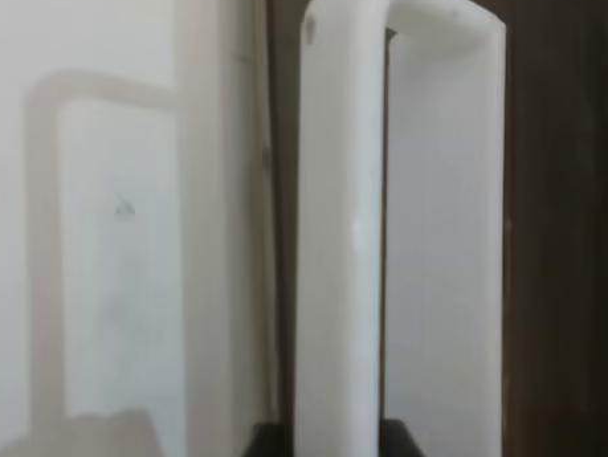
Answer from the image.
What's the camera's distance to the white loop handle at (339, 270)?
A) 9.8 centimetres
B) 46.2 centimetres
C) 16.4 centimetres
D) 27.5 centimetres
A
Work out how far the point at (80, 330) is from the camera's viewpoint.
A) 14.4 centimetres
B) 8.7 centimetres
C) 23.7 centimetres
A
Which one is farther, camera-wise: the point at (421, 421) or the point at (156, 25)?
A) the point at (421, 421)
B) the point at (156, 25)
B
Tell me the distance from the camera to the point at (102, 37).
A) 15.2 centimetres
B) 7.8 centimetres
A
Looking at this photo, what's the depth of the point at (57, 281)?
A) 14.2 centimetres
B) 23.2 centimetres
A
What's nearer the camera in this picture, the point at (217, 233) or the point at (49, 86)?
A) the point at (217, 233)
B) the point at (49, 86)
B
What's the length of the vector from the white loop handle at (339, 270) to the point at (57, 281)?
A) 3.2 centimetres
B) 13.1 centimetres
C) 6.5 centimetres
C
